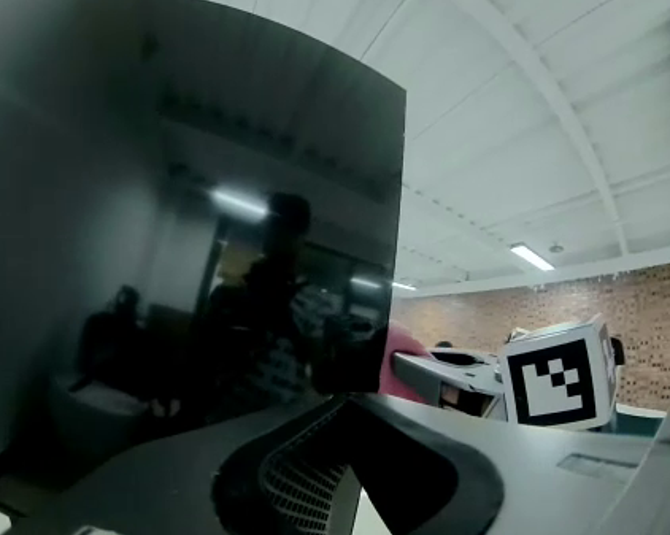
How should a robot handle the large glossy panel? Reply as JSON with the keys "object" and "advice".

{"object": "large glossy panel", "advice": "Avoid pressing or scraping the shiny face, and hold it only by its edges if it must be moved."}

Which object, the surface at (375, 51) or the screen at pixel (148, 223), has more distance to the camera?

The farther one is the surface at (375, 51).

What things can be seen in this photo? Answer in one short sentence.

There is a large glossy panel that looks like a screen, a white box with a printed marker, a pale work surface, a brick wall and a ceiling with lights.

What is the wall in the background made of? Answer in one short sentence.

The wall in the background is made of brick.

